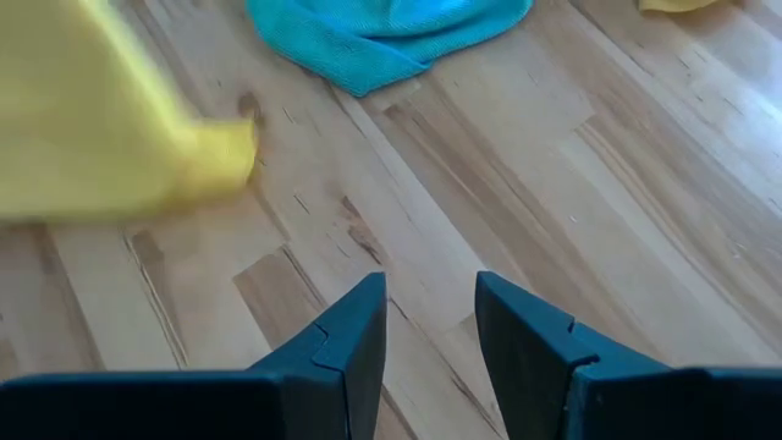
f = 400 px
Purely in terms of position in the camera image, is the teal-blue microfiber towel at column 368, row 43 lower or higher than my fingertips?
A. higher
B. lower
A
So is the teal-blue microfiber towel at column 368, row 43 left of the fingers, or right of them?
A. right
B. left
B
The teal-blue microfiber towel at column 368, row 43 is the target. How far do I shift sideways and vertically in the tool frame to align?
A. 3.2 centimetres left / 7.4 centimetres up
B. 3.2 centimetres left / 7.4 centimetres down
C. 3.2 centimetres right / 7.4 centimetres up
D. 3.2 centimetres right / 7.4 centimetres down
A
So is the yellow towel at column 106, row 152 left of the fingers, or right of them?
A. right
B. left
B
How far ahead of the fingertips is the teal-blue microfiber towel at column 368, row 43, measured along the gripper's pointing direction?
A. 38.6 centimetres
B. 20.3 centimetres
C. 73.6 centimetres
B
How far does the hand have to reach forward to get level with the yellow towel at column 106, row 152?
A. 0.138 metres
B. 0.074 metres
A
